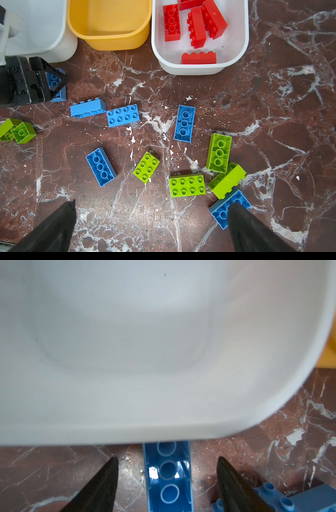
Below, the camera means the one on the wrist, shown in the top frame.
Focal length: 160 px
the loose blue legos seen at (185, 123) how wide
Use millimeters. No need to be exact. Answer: 33 millimetres
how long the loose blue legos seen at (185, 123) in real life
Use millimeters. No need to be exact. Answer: 65 millimetres
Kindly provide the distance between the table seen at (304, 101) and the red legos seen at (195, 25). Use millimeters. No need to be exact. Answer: 254 millimetres
